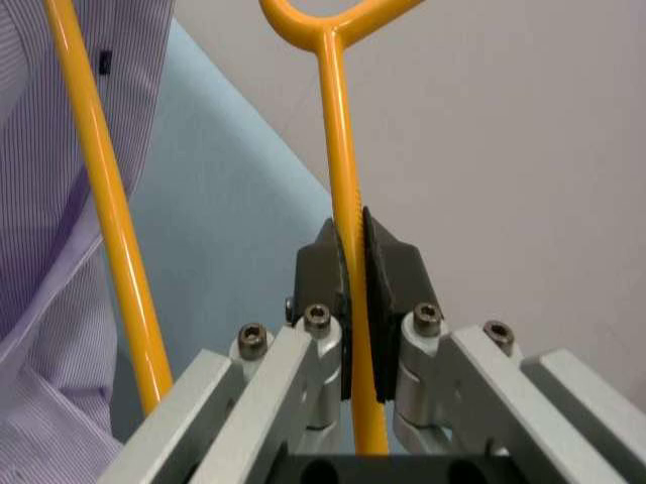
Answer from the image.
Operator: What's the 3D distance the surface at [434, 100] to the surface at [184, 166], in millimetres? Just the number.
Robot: 428
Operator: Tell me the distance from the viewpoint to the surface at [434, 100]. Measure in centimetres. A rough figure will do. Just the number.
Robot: 55
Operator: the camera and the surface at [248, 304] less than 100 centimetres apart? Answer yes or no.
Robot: yes
